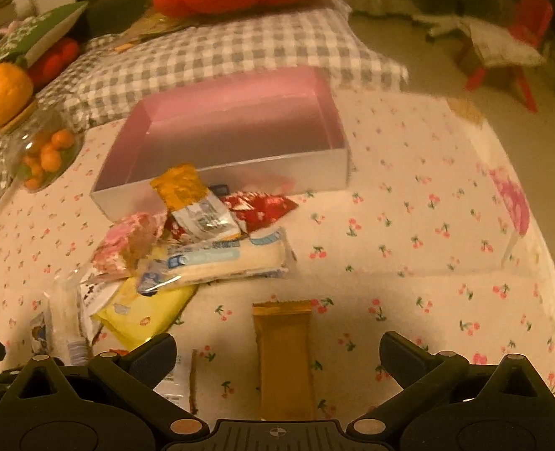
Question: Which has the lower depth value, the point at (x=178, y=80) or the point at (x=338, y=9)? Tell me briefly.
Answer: It looks like the point at (x=178, y=80) is nearer.

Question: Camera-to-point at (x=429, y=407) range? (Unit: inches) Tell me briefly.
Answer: That's 2.3 inches.

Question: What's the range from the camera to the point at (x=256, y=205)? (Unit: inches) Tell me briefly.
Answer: 10.1 inches or so.

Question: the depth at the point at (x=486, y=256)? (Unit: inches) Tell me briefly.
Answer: Roughly 9.1 inches from the viewpoint.

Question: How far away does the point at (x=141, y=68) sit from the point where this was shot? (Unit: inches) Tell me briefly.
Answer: It's roughly 17.5 inches from the lens.

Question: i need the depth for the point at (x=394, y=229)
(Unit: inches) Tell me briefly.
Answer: 10.3 inches or so.

